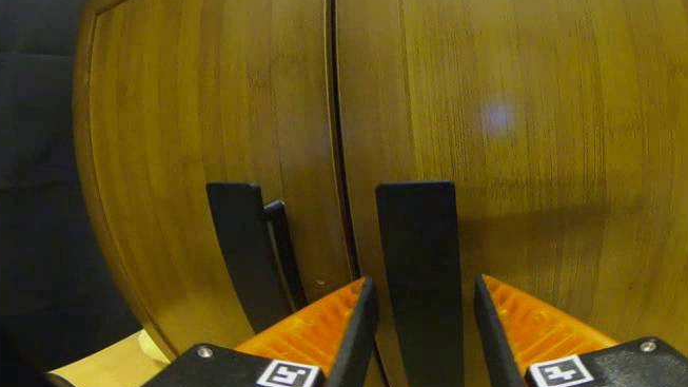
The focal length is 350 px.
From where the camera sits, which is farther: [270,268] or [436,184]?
[270,268]

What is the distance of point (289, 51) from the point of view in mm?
153

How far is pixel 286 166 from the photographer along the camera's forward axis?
0.557 ft

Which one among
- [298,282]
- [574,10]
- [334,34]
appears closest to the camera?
[574,10]

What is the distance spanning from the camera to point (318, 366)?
93 mm

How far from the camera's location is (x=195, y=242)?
21.3 centimetres

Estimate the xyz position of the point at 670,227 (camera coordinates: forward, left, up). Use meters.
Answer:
(0.112, -0.158, -0.031)

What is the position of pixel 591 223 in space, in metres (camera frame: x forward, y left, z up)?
(0.128, -0.112, -0.022)

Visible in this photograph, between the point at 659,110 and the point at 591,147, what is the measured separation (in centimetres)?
4.2

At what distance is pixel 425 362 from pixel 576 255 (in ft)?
0.31

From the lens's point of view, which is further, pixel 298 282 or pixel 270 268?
pixel 298 282

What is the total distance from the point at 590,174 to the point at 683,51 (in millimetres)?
89

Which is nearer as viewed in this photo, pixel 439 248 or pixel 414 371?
pixel 439 248

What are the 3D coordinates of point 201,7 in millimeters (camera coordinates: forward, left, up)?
(165, 95, 117)

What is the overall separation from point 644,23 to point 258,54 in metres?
0.20

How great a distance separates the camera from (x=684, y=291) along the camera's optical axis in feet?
0.38

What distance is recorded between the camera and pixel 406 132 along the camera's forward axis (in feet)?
0.47

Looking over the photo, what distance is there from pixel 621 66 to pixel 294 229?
0.18 metres

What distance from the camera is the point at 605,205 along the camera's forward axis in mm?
123

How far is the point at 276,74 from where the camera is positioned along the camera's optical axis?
6.23 inches

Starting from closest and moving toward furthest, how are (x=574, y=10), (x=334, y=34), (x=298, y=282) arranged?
(x=574, y=10)
(x=334, y=34)
(x=298, y=282)

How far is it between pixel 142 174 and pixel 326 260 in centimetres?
15.0

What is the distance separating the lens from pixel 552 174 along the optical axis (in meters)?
0.13
